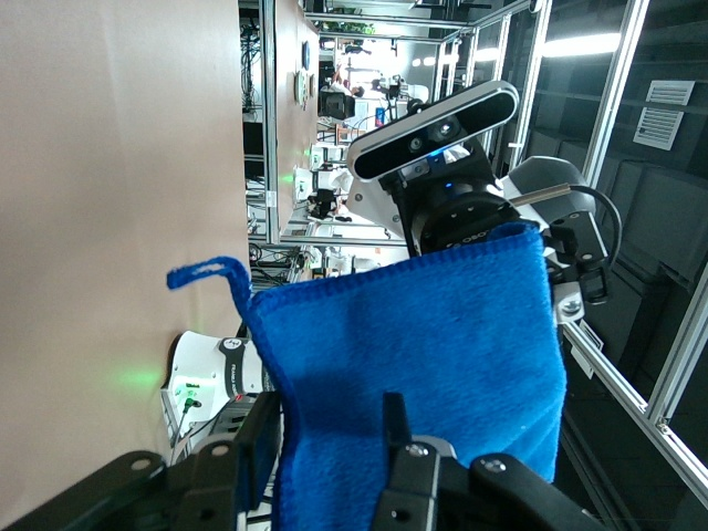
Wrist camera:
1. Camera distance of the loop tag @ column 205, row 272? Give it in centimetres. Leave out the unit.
16.4
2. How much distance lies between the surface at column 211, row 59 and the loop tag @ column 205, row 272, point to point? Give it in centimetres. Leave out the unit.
109.3
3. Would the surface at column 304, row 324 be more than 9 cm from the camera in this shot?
yes
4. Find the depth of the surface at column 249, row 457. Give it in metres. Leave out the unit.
0.122
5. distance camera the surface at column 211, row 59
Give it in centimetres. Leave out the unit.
106.9
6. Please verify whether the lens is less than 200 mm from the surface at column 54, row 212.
no
